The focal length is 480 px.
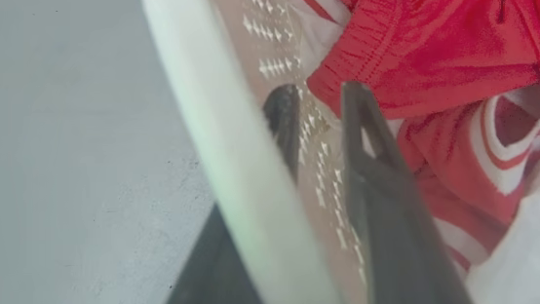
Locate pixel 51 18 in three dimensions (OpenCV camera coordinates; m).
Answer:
(-0.183, -0.113, 0.410)

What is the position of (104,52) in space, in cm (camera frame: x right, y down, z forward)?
(-13.8, -8.5, 41.2)

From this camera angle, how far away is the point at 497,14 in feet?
0.518

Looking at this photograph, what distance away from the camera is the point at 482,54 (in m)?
0.160

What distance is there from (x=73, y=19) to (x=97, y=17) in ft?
0.067

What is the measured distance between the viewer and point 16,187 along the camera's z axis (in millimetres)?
437

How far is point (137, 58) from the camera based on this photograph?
0.411m

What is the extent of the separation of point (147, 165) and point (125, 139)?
0.093 feet

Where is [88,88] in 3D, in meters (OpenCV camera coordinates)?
(-0.151, -0.055, 0.418)

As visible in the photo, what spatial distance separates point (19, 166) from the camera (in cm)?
43.3

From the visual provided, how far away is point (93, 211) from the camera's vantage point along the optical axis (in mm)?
437

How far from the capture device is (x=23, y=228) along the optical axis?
17.43 inches

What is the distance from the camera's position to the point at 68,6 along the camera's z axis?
40.7 cm

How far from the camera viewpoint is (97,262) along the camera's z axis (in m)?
0.444
